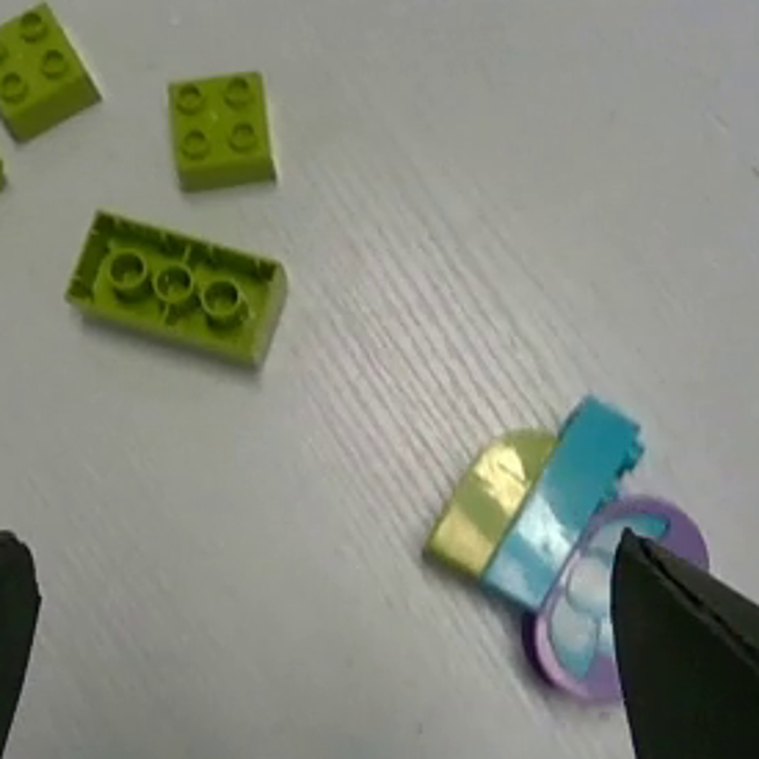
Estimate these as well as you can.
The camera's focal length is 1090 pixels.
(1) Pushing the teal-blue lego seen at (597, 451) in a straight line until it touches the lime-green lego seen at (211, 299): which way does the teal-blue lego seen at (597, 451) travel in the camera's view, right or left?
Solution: left
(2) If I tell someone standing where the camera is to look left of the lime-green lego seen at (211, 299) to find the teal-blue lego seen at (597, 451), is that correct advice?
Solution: no
